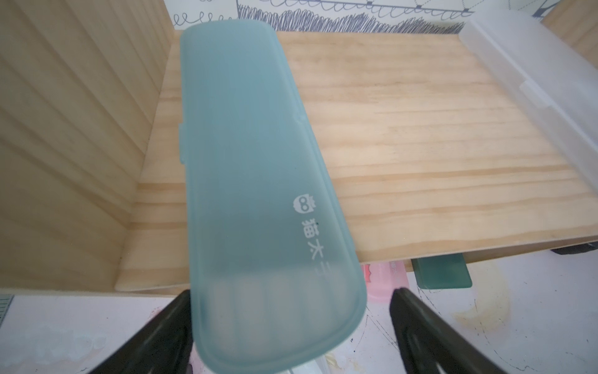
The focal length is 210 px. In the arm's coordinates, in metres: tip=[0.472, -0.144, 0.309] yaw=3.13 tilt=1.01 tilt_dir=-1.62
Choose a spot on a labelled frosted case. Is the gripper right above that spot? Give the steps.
Labelled frosted case: at (543, 61)
Spot straight below the gripper: (294, 301)
Gap right in the picture ≈ 0.211 m
Gap up in the picture ≈ 0.168 m
Picture right, in the arm's axes = (cos(yaw), sin(yaw)) = (cos(3.13), sin(3.13)) = (-1.000, 0.012)
Picture up, in the arm's axes = (-sin(yaw), cos(yaw)) = (-0.012, -1.000)
Move = gap right × picture right + gap up × picture up = 0.211 × (-1.000, 0.012) + 0.168 × (-0.012, -1.000) = (-0.213, -0.165) m
Target = tip + move = (0.472, -0.144) + (-0.213, -0.165) = (0.259, -0.309) m
Distance to move = √((-0.213)² + (-0.165)²) = 0.269 m
Lined up (within 0.02 m)? 0.269 ≥ 0.02, so no
